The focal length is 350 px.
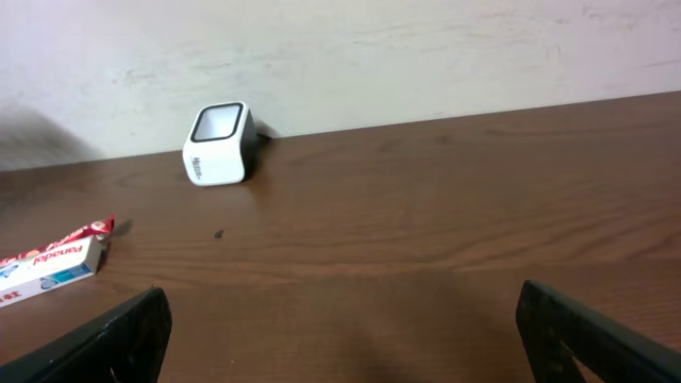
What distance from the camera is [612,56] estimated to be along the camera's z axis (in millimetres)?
521

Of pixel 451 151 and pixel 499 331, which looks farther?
pixel 451 151

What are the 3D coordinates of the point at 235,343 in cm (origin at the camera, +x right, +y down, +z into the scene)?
(-8.3, 12.5, 28.0)

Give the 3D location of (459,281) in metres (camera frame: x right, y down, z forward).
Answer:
(0.105, 0.079, 0.297)

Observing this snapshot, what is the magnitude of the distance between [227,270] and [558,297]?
32.5 cm

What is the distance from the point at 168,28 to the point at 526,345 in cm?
62.7

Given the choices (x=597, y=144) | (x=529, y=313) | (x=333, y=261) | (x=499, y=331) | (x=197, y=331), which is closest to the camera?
(x=529, y=313)

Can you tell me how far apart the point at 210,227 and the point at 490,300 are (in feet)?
1.05

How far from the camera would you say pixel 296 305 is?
304 millimetres

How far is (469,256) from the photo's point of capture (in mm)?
319

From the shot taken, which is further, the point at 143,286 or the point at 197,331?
the point at 143,286

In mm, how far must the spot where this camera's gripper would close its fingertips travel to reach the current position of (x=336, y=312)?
207

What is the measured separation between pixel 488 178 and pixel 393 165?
0.412ft

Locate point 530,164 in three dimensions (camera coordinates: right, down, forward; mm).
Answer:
(242, -32, 431)

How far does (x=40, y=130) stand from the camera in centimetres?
65.8

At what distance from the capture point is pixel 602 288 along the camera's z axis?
269 mm

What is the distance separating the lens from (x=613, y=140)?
44.9 centimetres

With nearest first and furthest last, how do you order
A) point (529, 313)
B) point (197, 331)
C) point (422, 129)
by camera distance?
point (529, 313) < point (197, 331) < point (422, 129)

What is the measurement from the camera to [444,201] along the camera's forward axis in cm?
39.6

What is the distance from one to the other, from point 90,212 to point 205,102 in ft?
0.82

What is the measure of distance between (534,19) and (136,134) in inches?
27.52

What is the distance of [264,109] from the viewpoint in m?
0.60

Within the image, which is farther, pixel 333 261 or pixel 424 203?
pixel 424 203

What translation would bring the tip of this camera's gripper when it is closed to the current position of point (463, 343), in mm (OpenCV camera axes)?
(92, 77, 155)

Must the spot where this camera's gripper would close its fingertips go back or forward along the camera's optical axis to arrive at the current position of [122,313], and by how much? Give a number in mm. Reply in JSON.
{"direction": "back", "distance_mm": 18}

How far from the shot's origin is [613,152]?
0.43m

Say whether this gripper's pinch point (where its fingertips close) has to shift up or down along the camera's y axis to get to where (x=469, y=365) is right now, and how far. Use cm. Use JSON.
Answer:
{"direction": "down", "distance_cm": 8.6}
